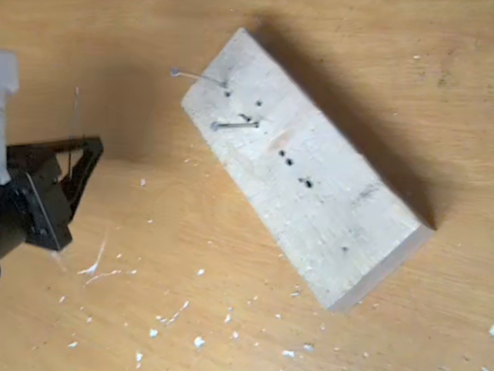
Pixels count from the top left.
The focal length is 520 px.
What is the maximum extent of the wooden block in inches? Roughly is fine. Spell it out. eight inches
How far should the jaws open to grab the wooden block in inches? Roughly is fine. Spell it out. three inches
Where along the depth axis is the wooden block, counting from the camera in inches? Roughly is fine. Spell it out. thirteen inches
